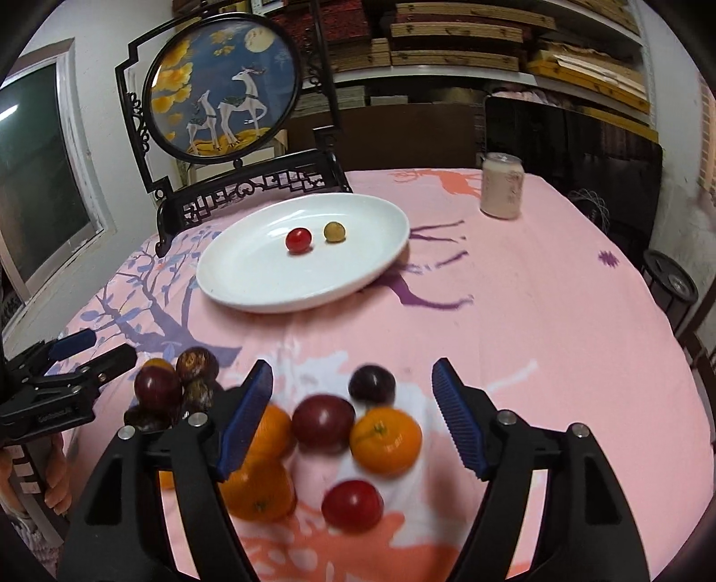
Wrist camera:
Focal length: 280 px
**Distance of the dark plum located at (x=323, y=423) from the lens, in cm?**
14.0 centimeters

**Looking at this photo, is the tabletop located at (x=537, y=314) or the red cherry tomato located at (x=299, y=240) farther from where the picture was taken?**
the red cherry tomato

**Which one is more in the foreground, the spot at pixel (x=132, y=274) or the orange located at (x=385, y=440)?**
the orange located at (x=385, y=440)

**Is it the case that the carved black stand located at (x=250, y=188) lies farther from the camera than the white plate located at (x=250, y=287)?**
yep

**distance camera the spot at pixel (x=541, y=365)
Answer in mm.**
169 millimeters

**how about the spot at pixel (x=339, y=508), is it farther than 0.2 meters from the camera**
nope

